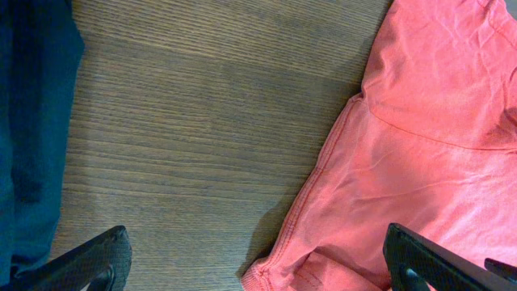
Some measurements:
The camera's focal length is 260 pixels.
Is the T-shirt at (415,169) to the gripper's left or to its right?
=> Right.
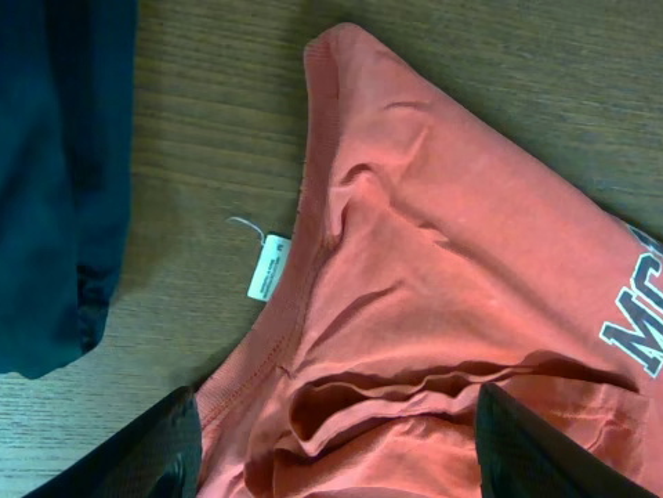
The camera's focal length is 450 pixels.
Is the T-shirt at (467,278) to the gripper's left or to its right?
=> Right.
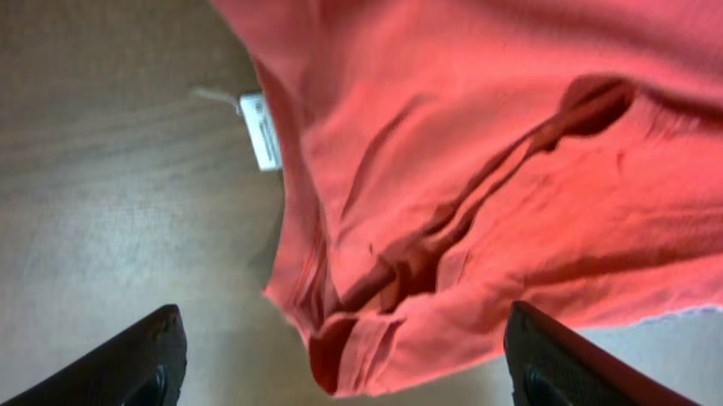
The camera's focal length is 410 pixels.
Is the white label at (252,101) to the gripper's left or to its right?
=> Left.
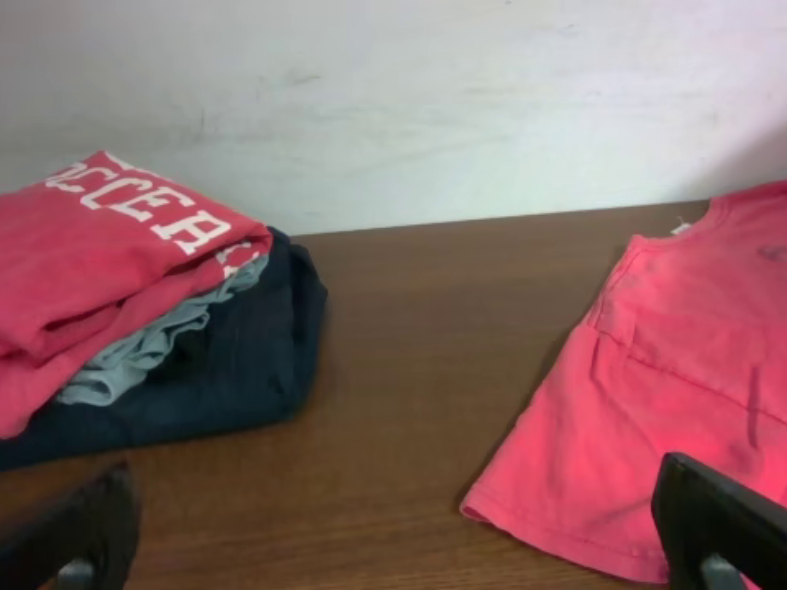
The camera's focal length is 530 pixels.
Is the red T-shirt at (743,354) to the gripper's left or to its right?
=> Right.
